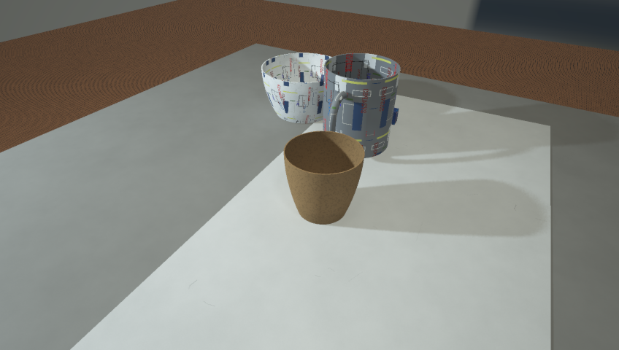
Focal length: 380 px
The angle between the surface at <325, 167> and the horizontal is 78°.
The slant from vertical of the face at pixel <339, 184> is 5°.
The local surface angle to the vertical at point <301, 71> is 12°.
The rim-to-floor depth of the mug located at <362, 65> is 10.9 centimeters.
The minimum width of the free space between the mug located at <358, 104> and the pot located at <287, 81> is 1.1 centimeters.
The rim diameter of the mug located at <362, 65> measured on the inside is 9.6 centimeters.
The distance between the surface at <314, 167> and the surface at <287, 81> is 27.0 centimeters.
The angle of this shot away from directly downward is 54°.
